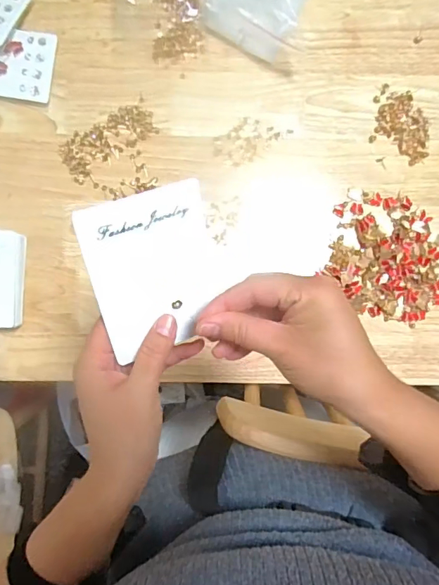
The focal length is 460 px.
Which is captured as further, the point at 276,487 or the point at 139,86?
the point at 139,86

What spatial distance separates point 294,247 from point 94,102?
299mm

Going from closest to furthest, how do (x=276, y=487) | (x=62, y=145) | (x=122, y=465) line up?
(x=122, y=465) < (x=276, y=487) < (x=62, y=145)

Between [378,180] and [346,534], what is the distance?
416 millimetres

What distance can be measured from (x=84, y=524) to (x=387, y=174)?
0.506 metres

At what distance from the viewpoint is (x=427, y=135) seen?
0.584m

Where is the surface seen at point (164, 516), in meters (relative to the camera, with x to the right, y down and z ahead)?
(-0.048, 0.195, 0.386)

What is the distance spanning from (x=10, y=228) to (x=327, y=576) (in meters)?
0.478

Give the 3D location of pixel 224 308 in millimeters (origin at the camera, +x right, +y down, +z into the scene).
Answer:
(3, 11, 293)

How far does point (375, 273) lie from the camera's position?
561 mm

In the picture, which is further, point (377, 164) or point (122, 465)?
point (377, 164)

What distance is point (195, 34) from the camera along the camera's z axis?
576mm

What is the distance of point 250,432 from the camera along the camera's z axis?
0.418m

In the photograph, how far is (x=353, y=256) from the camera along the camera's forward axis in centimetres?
56.2

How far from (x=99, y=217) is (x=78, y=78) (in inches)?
15.17

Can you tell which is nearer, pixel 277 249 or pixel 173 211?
pixel 173 211

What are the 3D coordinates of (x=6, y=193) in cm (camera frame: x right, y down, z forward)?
(-25.3, -11.6, 54.1)

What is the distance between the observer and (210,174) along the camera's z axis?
1.867 feet

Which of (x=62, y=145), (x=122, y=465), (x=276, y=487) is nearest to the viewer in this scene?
(x=122, y=465)

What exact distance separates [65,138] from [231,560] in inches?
19.49

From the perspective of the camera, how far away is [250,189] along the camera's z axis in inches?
22.45

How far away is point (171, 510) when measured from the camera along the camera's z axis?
15.22 inches

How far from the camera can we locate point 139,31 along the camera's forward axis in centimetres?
57.3
